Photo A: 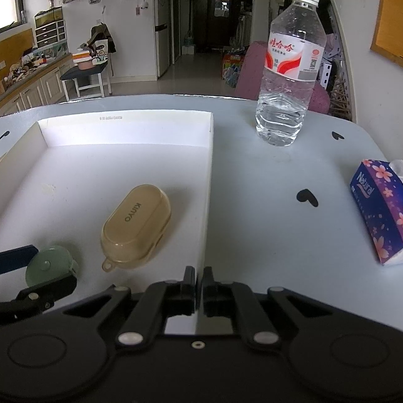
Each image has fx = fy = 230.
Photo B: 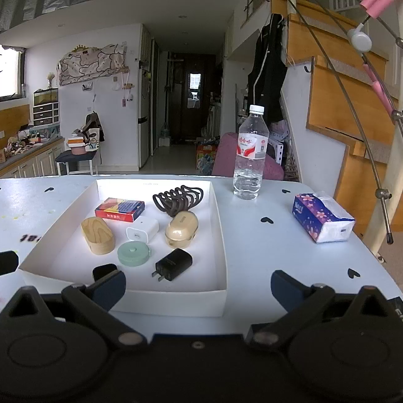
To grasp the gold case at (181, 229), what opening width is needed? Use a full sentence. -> The span of the gold case at (181, 229) from edge to edge is 43 mm.
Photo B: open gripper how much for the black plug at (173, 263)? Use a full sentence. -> A gripper closing on the black plug at (173, 263) needs an opening of about 33 mm.
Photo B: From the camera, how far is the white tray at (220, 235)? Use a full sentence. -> The range from the camera to the white tray at (220, 235) is 336 mm.
